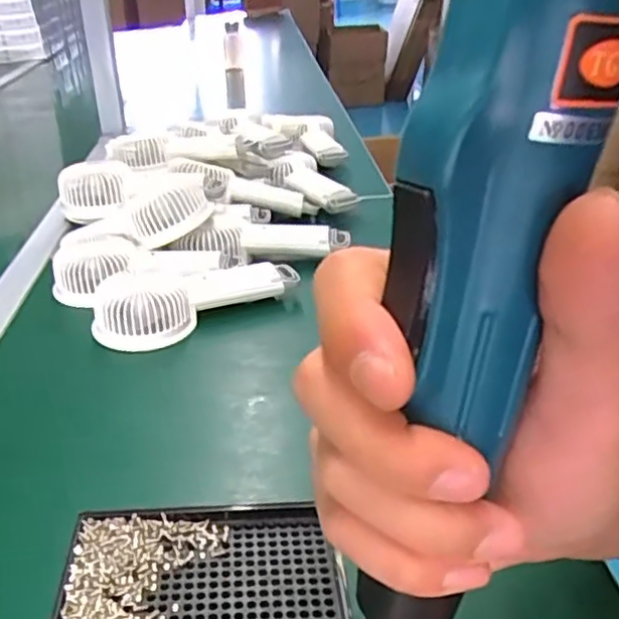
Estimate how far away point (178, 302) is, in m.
0.551
